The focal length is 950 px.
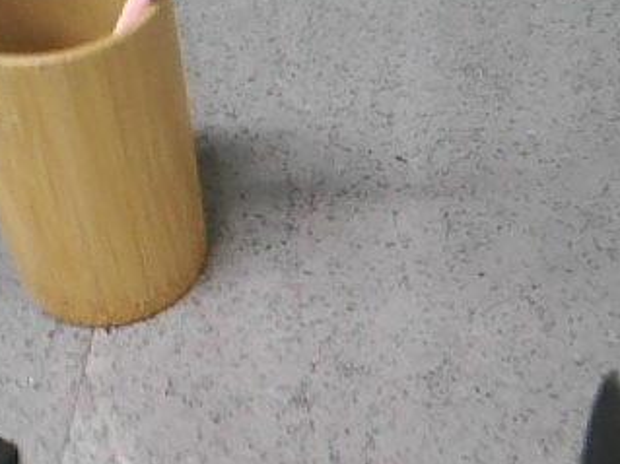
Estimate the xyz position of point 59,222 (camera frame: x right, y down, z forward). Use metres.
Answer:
(-0.089, -0.003, 0.335)

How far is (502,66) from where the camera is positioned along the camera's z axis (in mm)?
481

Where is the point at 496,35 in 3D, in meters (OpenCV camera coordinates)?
(0.096, -0.101, 0.498)

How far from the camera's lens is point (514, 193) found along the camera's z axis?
42.2cm

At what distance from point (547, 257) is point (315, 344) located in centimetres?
10.3

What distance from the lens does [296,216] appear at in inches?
16.45

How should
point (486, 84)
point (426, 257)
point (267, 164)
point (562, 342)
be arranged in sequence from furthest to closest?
point (486, 84) → point (267, 164) → point (426, 257) → point (562, 342)

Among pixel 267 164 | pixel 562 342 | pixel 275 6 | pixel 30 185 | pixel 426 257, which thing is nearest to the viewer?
pixel 30 185

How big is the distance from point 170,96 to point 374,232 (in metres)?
0.12

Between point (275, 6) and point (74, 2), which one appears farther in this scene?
point (275, 6)

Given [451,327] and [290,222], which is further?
[290,222]

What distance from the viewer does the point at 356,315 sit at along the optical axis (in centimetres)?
38.0

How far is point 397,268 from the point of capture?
395 mm

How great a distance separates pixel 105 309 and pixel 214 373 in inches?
1.96

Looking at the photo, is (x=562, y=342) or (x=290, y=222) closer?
(x=562, y=342)

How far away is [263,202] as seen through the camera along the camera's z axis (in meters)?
0.42

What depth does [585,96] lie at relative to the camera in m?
0.46

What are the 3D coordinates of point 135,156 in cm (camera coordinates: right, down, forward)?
(-6.0, -2.6, 32.5)

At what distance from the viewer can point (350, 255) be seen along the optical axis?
401 mm

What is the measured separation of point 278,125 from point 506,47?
4.96 inches

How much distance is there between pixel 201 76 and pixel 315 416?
0.686 ft

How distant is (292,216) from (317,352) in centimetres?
7.3

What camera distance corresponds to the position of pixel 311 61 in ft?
1.61
